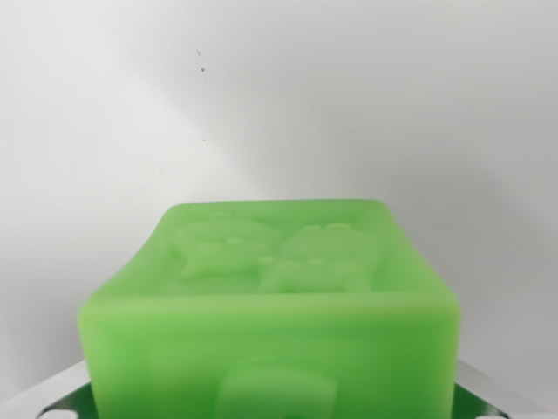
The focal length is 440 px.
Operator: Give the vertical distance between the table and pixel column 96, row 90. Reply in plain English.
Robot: It's 0.0 cm up.
